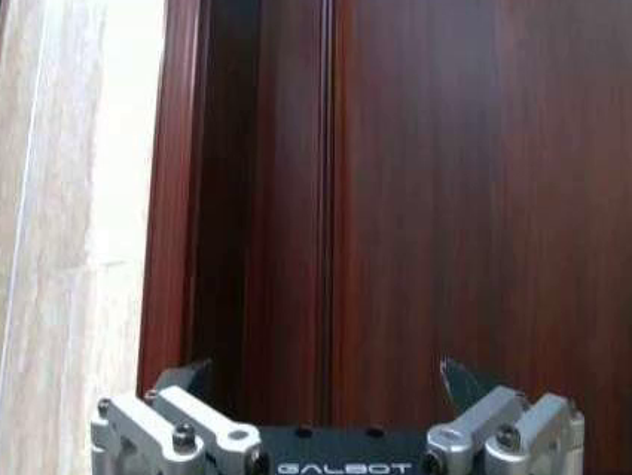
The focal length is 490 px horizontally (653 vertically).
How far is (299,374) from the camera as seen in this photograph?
1.938 ft

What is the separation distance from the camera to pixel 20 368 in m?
0.777

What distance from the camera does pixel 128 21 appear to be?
743 mm

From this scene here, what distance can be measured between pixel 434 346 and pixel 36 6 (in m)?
0.861

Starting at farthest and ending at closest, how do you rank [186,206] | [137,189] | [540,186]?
[137,189], [186,206], [540,186]

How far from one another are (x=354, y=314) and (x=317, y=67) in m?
0.251

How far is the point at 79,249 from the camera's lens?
73.2 centimetres

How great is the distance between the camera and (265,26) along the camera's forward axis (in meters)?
0.700

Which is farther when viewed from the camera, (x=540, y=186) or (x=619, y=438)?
(x=540, y=186)

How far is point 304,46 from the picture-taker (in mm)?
655

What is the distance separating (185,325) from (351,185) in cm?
23.5

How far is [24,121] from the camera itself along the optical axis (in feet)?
2.817

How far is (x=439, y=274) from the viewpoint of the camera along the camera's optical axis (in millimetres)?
517

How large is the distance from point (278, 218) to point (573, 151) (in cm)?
34.5

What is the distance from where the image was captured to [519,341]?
46.7 cm

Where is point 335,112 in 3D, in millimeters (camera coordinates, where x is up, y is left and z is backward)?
(120, -24, -613)

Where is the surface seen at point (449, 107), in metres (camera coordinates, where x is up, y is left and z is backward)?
(0.108, -0.146, -0.532)

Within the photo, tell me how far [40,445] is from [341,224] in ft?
1.719

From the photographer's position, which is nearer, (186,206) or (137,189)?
(186,206)

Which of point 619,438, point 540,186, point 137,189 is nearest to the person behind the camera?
point 619,438

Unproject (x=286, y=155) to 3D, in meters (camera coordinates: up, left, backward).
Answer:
(0.083, 0.041, -0.646)

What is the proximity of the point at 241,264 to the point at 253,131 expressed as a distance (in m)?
0.144
